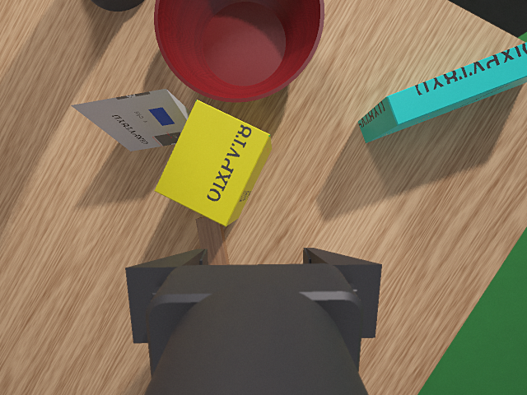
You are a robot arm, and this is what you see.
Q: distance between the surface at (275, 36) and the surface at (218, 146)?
15.0 centimetres
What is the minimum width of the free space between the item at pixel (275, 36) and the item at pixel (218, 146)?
1.0 centimetres
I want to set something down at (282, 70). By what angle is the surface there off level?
50°
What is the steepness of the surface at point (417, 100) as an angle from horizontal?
0°
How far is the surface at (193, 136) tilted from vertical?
90°
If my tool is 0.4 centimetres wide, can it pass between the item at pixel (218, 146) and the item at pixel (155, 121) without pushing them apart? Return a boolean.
true
